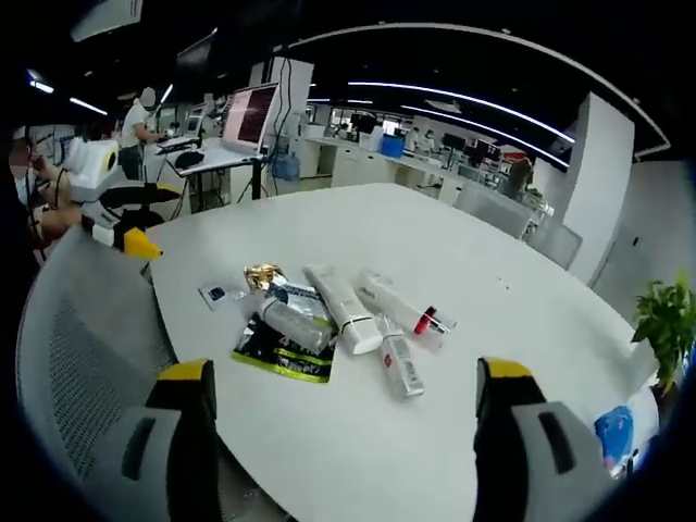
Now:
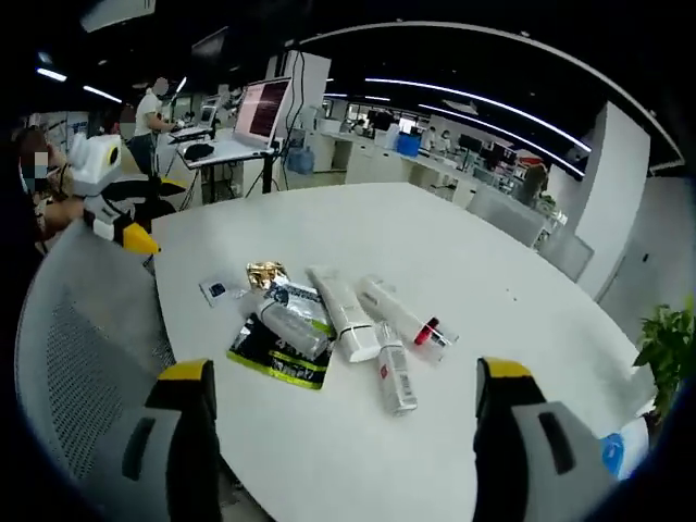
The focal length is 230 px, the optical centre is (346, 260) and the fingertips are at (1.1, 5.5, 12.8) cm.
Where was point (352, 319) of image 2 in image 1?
[352, 312]
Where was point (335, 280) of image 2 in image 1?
[332, 276]
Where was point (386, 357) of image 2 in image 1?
[389, 346]
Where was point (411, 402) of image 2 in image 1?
[418, 387]
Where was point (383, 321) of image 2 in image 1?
[381, 313]
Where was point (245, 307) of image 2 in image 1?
[246, 307]
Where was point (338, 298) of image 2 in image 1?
[337, 294]
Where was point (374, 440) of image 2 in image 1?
[384, 428]
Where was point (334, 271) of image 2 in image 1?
[330, 268]
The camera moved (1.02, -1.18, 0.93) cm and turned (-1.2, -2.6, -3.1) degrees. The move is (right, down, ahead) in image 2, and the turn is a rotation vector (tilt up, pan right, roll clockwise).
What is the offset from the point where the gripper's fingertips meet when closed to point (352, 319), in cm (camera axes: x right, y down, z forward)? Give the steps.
In image 1: (352, 312)
Lens distortion: small
Without the rotation = (352, 312) rotated by (1.2, 2.6, 3.1) degrees = (360, 308)
Shift in y = 308 − 319 = -11 px
Pixels from centre = 308 − 260 = 48 px
Depth = (focal length × move down − pixels from centre × move ahead) ÷ shift = (230 × (-1.18) − 48 × 0.93) ÷ (-11) = (-271.4 − 44.64) ÷ (-11) = -316.04 ÷ (-11) = 28.7 cm
Right of the camera = (x − centre x) × depth ÷ focal length = (352 − 346) × 28.7 ÷ 230 = 0.7 cm
Down from the camera = (y − centre y) × depth ÷ focal length = (319 − 260) × 28.7 ÷ 230 = 7.4 cm
From the fingertips = (right, down, depth) − fingertips = (0.7, 7.4, 28.7) − (1.1, 5.5, 12.8) = (-0.4, 1.9, 15.9) cm
If I closed now, would that point be between the fingertips? no
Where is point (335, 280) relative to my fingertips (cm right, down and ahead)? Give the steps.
In image 1: (332, 276)
Lens distortion: small
Without the rotation = (332, 276) rotated by (1.2, 2.6, 3.1) degrees = (342, 271)
Shift in y = 271 − 280 = -9 px, too small to triangulate
Depth ≈ 35.2 cm
Right of the camera = (x − centre x) × depth ÷ focal length = (335 − 346) × 35.2 ÷ 230 = -1.7 cm
Down from the camera = (y − centre y) × depth ÷ focal length = (280 − 260) × 35.2 ÷ 230 = 3.1 cm
From the fingertips = (right, down, depth) − fingertips = (-1.7, 3.1, 35.2) − (1.1, 5.5, 12.8) = (-2.8, -2.4, 22.4) cm
If I closed now, would that point be between the fingertips? no
